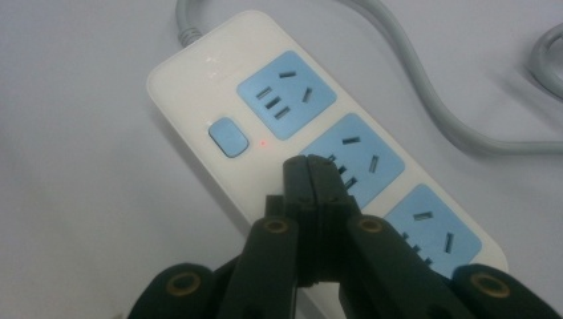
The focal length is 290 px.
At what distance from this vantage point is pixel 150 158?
14.9 centimetres

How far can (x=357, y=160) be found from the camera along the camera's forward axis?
122mm

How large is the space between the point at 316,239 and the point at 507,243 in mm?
123

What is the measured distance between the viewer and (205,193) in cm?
14.5

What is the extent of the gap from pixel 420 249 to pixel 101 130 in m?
0.163

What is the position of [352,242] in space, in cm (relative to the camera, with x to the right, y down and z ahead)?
(1.7, 1.9, 6.8)

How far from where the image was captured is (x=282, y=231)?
69mm

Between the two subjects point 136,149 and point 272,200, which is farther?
point 136,149

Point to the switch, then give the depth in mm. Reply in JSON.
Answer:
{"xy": [229, 137], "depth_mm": 124}

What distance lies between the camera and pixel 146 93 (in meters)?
0.159

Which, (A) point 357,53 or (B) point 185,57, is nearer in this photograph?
(B) point 185,57

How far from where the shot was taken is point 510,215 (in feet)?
0.480

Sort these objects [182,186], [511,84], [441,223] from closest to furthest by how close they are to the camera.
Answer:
1. [441,223]
2. [182,186]
3. [511,84]

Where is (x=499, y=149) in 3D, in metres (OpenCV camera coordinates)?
(0.113, -0.006, 0.147)

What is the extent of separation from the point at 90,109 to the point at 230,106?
86 mm

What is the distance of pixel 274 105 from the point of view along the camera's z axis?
0.128 meters

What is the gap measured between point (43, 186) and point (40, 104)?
4.7cm

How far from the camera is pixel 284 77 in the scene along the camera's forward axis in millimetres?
132
